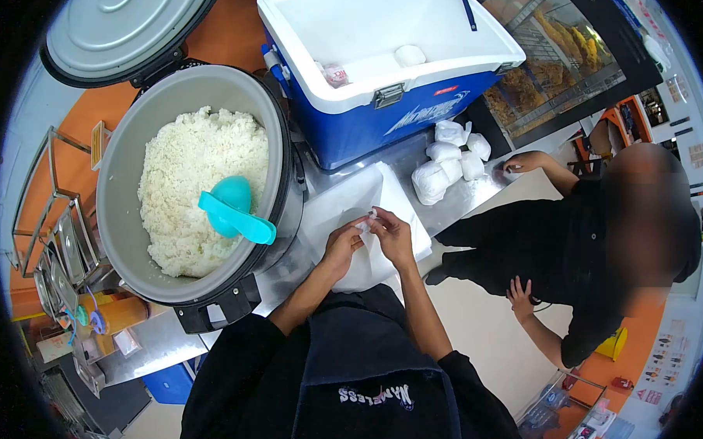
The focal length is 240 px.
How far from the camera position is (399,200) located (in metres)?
0.618

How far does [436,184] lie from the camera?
0.562 m

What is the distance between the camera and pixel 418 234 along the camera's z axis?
618mm

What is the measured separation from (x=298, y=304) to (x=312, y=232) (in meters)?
0.228

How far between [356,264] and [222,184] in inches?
14.65

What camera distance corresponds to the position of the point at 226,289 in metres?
0.261

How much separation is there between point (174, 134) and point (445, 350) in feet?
2.182

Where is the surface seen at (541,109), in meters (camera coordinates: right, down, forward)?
(0.491, -0.289, 0.422)

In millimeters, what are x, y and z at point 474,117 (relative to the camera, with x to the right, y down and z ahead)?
(399, -333, 652)

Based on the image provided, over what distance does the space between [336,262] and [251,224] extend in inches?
8.99

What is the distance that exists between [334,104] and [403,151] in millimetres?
461

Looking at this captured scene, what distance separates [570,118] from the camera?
363mm

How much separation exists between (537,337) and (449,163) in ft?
2.044

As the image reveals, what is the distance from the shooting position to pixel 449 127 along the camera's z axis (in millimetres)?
611

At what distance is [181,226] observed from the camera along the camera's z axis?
0.390m

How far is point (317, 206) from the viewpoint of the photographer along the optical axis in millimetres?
587

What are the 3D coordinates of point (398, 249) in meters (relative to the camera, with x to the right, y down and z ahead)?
(0.090, 0.059, 0.452)

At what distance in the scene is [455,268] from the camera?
1.159 metres
